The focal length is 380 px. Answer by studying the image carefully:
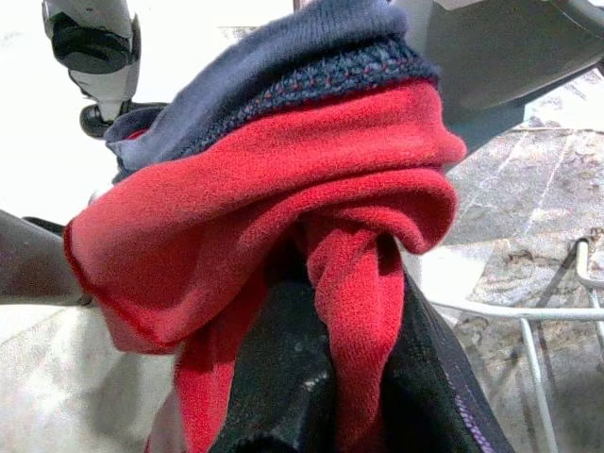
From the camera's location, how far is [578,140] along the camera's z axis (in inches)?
43.19

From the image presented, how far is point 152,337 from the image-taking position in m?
0.12

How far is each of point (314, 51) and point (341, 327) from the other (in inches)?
1.76

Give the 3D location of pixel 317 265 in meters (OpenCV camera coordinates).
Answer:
(0.003, 0.007, 0.064)

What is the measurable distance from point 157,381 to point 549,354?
92.1 centimetres

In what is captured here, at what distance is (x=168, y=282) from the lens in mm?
99

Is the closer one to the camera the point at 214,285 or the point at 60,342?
the point at 214,285

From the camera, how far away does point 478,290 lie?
924 mm

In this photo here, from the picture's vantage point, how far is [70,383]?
669 millimetres

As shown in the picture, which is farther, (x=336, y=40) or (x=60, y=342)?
(x=60, y=342)

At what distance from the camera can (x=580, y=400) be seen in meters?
0.96

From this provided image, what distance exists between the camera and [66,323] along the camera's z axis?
679mm

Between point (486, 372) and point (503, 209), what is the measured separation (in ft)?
1.33

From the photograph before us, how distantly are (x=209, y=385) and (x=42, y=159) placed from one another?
801mm

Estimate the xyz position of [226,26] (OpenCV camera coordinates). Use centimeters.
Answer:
(-16.9, -43.1, 84.8)

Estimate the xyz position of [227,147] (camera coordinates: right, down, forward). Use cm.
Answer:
(-1.3, -1.3, 6.8)

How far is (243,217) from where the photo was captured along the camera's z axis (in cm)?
7.2

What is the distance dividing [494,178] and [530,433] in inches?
24.42

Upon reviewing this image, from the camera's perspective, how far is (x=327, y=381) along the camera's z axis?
0.06 meters

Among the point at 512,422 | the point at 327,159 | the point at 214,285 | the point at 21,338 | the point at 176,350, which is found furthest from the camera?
the point at 512,422

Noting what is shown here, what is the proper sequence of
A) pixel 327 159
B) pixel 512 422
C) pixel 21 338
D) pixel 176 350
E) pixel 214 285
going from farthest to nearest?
1. pixel 512 422
2. pixel 21 338
3. pixel 176 350
4. pixel 214 285
5. pixel 327 159

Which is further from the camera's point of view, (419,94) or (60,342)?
(60,342)

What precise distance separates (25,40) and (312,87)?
0.95 m
